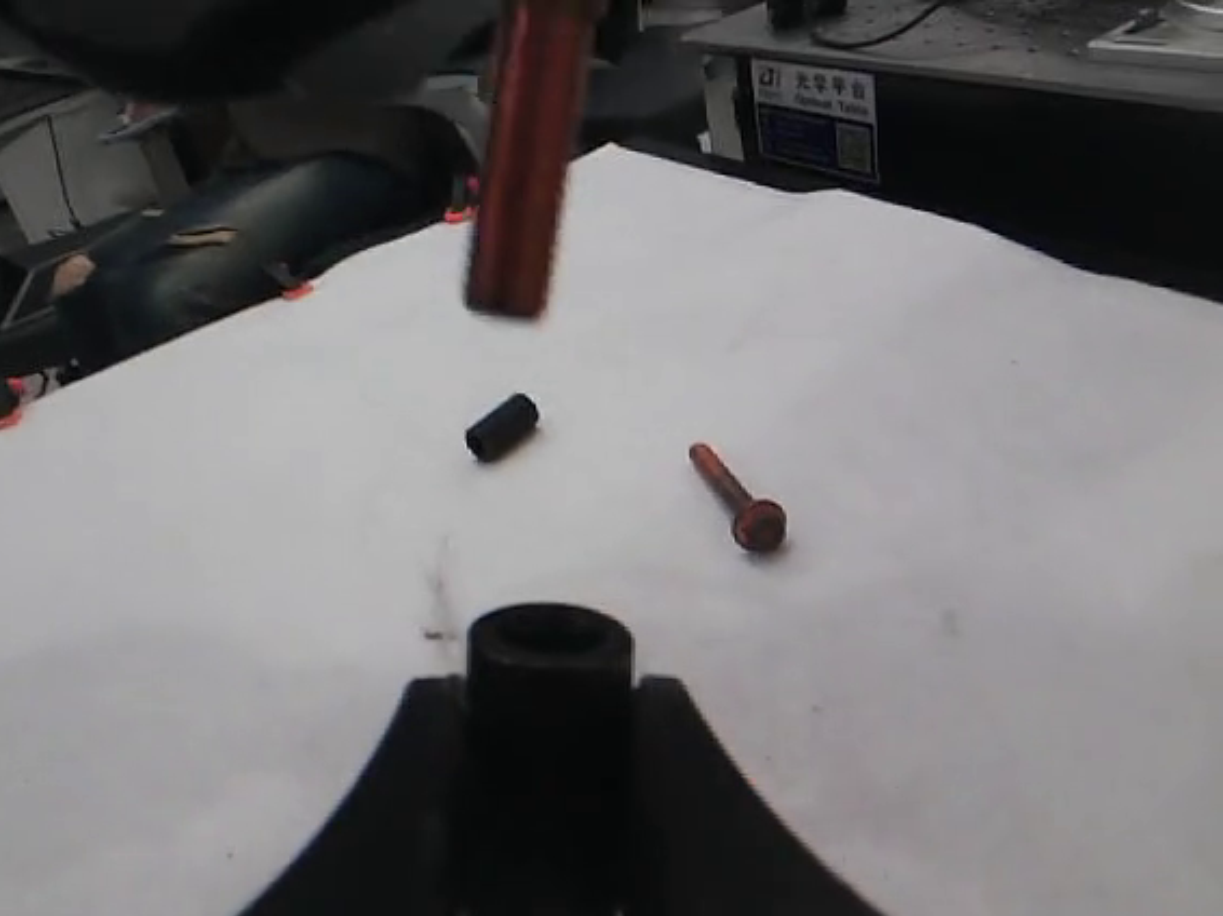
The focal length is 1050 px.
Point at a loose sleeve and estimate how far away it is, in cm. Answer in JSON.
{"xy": [504, 424], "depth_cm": 48.1}
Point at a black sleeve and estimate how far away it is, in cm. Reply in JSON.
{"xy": [547, 806], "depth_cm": 10.4}
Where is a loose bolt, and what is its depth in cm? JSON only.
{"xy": [737, 493], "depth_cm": 40.3}
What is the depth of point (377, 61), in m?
0.142
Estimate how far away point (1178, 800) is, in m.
0.275
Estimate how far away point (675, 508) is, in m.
0.423
